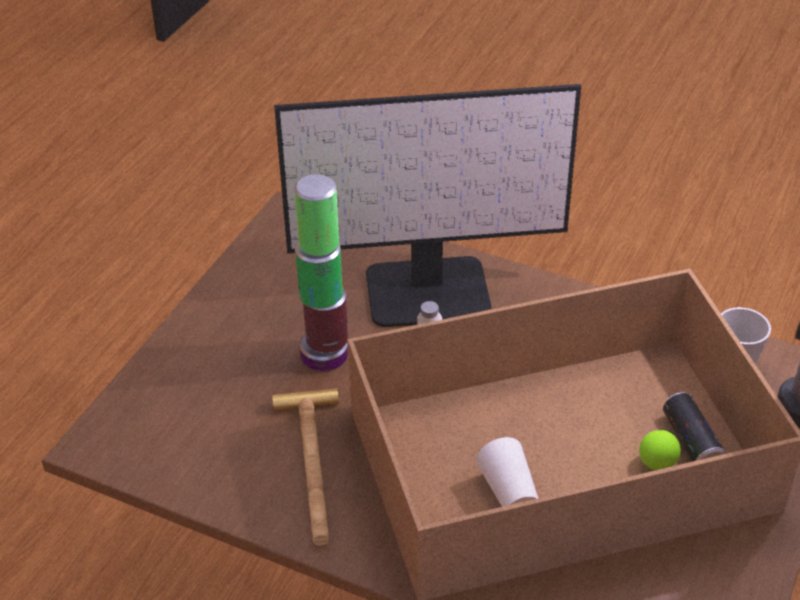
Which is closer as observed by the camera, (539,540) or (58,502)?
(539,540)

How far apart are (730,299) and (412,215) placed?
152.4 centimetres

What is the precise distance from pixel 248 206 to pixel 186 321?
1.511 m

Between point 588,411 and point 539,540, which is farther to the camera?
point 588,411

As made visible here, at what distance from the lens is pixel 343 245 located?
2.390 meters

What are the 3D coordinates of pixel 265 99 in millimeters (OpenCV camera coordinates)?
(-433, -645, 4325)

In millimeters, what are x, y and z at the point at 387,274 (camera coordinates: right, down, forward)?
(-23, -48, 2518)

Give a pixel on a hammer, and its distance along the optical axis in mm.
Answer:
(311,451), 2179 mm

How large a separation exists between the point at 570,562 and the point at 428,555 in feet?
0.813

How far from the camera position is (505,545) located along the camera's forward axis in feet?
6.433

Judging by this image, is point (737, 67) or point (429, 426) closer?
point (429, 426)

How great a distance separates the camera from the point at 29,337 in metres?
3.527

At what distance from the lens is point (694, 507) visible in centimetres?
203.3

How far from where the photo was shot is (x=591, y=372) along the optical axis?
2334 mm

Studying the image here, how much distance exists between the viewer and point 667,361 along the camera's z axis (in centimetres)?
235.2

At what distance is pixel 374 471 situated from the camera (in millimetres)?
2160

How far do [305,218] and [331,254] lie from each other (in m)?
0.088

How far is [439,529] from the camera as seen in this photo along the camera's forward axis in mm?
1890
